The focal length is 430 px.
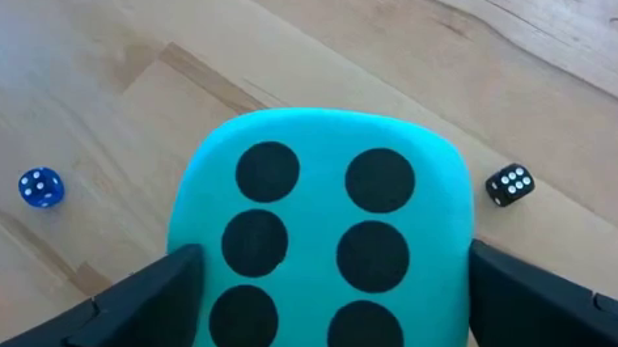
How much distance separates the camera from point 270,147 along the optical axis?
0.110 metres

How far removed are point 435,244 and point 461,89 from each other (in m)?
0.128

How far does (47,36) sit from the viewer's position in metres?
0.230

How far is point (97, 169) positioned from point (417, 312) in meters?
0.169

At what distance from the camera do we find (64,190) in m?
0.200

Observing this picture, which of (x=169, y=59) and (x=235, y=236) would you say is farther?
(x=169, y=59)

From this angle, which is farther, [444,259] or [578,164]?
[578,164]

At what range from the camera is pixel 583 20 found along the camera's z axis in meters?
0.215

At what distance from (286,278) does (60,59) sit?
0.196 meters

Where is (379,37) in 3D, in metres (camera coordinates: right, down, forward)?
(0.035, -0.068, 0.219)

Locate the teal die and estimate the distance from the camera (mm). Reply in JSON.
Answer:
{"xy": [327, 262], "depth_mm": 101}

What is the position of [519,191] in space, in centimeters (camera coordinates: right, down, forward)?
(8.6, 0.8, 17.6)

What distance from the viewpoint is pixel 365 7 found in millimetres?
225

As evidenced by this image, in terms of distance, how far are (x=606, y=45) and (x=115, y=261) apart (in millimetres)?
253

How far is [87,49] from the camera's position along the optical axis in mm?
226

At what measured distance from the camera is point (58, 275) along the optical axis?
18.7cm

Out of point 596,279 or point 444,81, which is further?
point 444,81

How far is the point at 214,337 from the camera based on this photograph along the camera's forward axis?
9.8 centimetres
